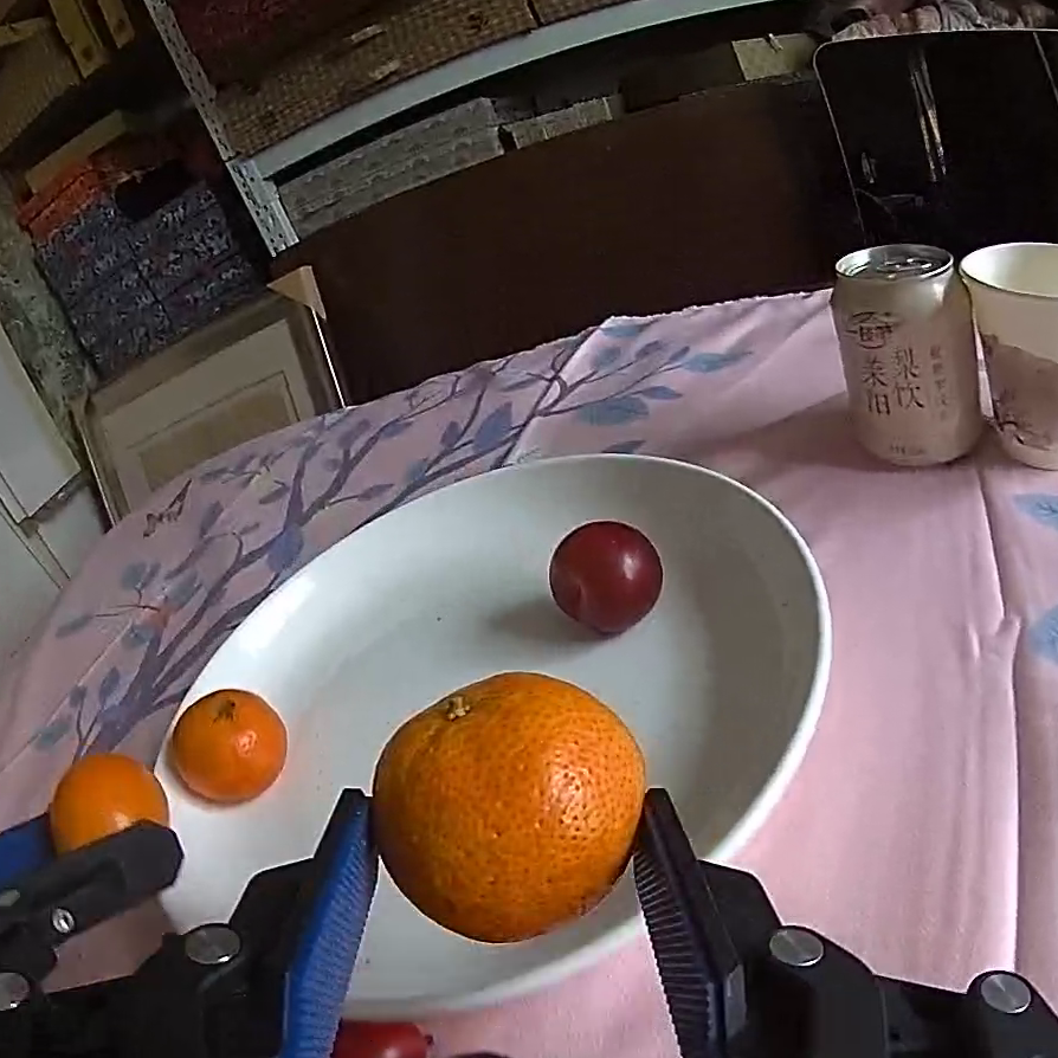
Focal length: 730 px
object width the dimpled orange at column 505, row 792: 45 millimetres
true distance the paper cup at column 1045, row 307 to the dimpled orange at column 505, row 792: 260 millimetres
